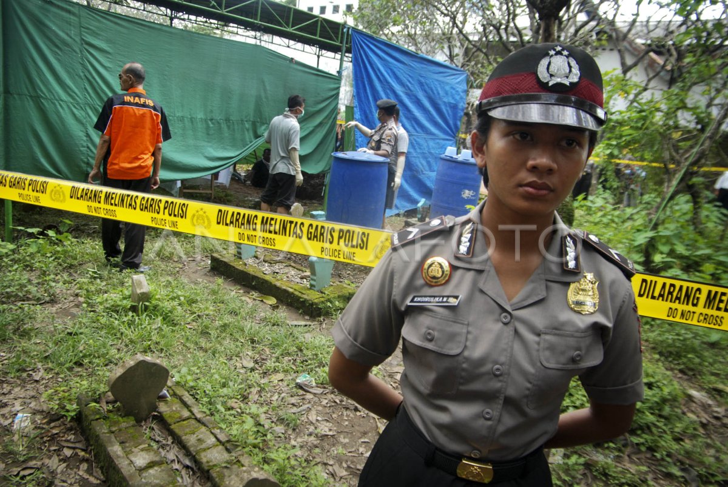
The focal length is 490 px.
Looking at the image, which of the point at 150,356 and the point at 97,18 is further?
the point at 97,18

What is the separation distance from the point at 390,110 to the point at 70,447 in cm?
515

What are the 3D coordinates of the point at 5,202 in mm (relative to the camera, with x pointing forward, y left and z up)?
(4988, 3626, 411)

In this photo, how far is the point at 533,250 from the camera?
46.3 inches

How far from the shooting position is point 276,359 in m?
3.56

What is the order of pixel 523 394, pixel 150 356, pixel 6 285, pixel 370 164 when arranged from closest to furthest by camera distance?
1. pixel 523 394
2. pixel 150 356
3. pixel 6 285
4. pixel 370 164

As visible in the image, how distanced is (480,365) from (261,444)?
1.96 m

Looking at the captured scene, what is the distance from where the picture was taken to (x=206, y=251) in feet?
19.0

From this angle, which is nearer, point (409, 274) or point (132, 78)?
point (409, 274)

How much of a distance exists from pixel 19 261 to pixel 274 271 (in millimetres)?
2393

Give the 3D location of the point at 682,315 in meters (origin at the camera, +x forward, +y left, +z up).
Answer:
(3.05, -1.97, -0.45)

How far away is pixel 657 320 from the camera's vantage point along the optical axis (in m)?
4.40

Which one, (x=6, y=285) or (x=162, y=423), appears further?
(x=6, y=285)

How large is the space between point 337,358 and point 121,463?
142 cm

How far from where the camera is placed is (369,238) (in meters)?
3.56

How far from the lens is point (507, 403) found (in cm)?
108

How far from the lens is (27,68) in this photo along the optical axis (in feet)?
18.2

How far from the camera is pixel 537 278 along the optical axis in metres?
1.14

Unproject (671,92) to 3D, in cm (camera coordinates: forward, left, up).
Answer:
(468, -292, 143)

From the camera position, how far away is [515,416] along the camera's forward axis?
3.55 ft

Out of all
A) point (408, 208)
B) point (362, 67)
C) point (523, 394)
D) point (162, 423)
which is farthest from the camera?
point (408, 208)

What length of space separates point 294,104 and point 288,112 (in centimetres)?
14

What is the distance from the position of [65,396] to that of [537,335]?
2.75 meters
